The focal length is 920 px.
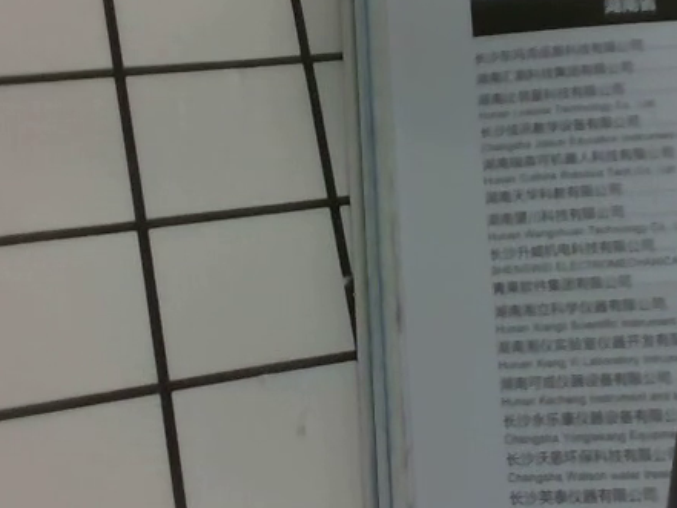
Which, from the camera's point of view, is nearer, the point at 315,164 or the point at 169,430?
the point at 169,430

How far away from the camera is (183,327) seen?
0.262m

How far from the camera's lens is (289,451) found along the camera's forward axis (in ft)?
0.841

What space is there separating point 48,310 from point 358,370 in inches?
3.41

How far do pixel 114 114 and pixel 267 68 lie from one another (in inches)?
1.93

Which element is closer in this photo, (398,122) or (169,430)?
(169,430)

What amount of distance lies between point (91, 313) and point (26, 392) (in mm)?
26

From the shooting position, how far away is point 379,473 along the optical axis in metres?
0.256

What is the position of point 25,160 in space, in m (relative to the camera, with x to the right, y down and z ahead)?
(-0.089, -0.027, 0.270)

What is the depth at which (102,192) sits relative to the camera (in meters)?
0.271

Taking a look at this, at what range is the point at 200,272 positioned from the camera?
0.878 ft

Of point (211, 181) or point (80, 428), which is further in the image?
point (211, 181)

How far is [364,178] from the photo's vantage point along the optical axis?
280mm

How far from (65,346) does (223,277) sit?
0.152ft

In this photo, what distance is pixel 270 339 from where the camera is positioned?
265 millimetres

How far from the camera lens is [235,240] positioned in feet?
0.895

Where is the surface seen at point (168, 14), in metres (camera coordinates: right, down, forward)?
(-0.053, -0.074, 0.292)

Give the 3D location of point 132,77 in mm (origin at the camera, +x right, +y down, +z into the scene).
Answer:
(-62, -53, 283)

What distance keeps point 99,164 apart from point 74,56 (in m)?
0.036

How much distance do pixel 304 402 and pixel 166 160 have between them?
3.24 inches

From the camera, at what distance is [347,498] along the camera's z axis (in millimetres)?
255
